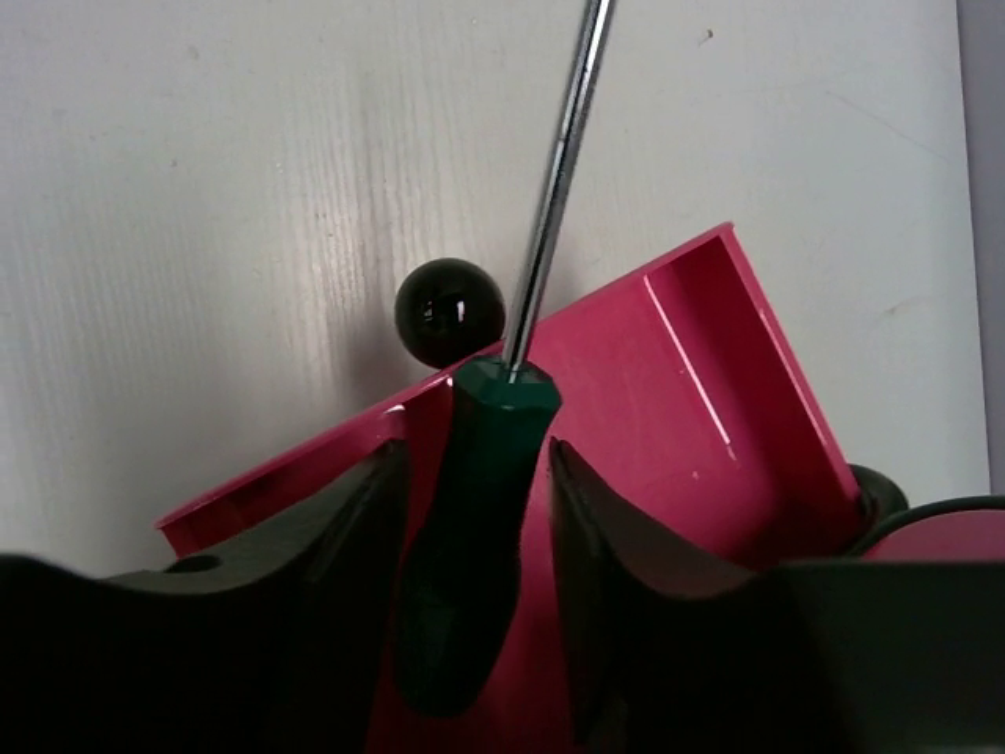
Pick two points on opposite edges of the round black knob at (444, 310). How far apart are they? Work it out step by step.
Physical size ≈ 2.8 cm
Edges: (399, 333), (495, 285)
Size in the image = sqrt((495 - 399)^2 + (333 - 285)^2) = 107 px
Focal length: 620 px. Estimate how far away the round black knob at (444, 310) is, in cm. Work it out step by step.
Distance = focal length * physical size / size in the image = 620 * 2.8 / 107 = 16.2 cm
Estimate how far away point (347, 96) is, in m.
0.234
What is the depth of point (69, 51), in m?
0.205
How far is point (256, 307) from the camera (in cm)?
22.6
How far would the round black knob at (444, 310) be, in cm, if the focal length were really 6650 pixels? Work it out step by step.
Distance = focal length * physical size / size in the image = 6650 * 2.8 / 107 = 174.0 cm
